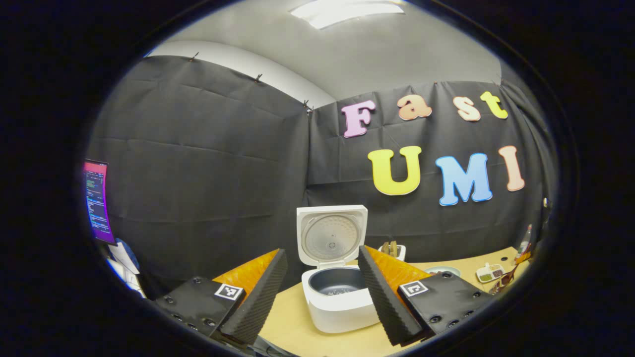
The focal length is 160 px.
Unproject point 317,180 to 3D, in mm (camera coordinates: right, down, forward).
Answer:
(-2, 1, 1292)

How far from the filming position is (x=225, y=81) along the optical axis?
2.586ft

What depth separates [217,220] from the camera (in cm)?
71.5

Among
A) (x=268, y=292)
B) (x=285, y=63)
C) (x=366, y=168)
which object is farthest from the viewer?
(x=285, y=63)

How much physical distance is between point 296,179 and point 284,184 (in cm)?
14.5

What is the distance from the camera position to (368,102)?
1.12 m

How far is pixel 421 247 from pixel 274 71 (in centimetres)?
323.7

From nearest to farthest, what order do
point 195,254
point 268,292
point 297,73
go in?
point 268,292
point 195,254
point 297,73

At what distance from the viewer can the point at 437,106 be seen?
0.74 m

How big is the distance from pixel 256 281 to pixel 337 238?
503mm

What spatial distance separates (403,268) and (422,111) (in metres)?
1.16

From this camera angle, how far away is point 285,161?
1199 millimetres

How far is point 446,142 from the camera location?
2.302 feet

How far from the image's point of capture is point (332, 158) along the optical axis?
1.25 metres

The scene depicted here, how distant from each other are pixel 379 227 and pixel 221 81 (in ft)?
5.19

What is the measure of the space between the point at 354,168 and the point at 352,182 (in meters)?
0.12

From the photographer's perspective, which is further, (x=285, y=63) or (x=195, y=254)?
(x=285, y=63)

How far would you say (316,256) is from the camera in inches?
21.17

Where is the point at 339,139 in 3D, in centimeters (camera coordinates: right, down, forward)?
(17.7, -38.7, 125.0)

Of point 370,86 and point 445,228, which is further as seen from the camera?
point 370,86

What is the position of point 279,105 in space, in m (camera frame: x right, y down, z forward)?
(-0.341, -0.769, 1.250)

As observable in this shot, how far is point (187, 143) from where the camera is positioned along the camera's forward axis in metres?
0.60
